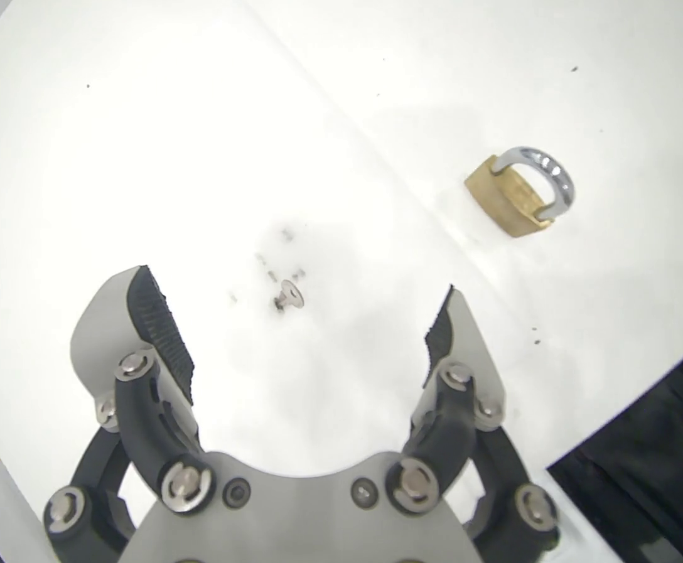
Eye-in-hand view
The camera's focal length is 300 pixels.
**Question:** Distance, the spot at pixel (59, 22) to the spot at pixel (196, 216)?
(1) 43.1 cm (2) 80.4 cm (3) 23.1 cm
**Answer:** (3)

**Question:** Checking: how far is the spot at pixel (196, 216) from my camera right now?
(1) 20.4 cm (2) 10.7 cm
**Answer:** (1)

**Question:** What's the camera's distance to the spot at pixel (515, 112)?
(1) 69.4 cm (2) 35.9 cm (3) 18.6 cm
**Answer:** (3)

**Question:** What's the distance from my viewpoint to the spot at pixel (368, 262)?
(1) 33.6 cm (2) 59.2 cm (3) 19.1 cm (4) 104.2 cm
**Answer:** (3)

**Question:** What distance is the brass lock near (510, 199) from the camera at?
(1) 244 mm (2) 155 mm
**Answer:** (2)

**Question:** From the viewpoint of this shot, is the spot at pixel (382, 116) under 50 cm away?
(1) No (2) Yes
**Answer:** (2)

